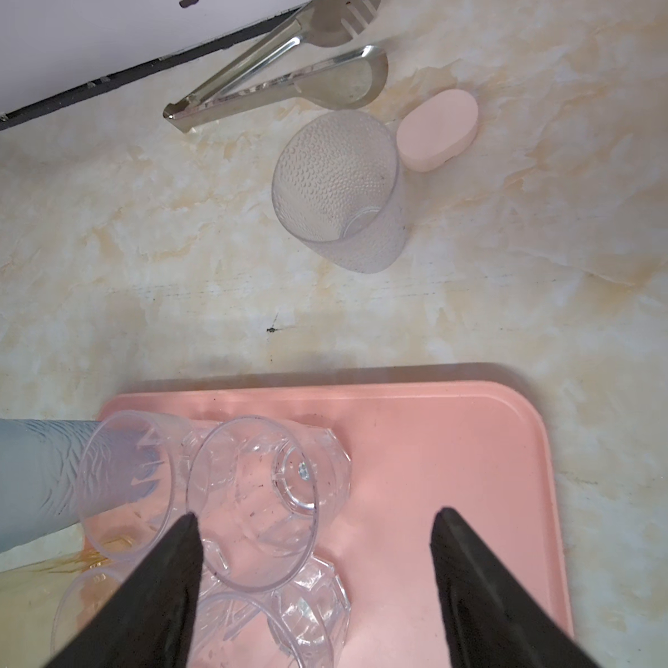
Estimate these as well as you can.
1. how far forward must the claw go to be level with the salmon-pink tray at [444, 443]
12.7 centimetres
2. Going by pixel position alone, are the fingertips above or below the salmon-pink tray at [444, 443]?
below
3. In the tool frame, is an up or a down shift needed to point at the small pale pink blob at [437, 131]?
up
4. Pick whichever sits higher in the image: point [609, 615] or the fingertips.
the fingertips
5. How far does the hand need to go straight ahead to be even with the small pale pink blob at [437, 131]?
23.6 centimetres
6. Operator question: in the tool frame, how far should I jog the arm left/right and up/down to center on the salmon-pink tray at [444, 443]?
8.8 centimetres right, then 9.7 centimetres down
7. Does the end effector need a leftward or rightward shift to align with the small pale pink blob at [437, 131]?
right
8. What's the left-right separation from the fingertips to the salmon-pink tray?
8.8 centimetres right
